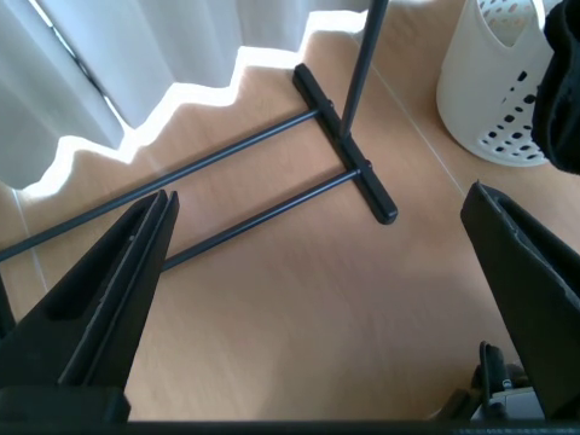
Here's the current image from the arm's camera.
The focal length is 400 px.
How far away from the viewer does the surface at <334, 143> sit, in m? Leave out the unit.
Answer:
0.855
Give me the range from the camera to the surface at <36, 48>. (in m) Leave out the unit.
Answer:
0.573
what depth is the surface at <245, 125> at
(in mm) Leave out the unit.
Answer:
881
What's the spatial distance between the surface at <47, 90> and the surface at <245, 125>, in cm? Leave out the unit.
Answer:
37.8
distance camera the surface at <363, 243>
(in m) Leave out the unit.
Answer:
0.795
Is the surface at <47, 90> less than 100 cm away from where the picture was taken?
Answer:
yes
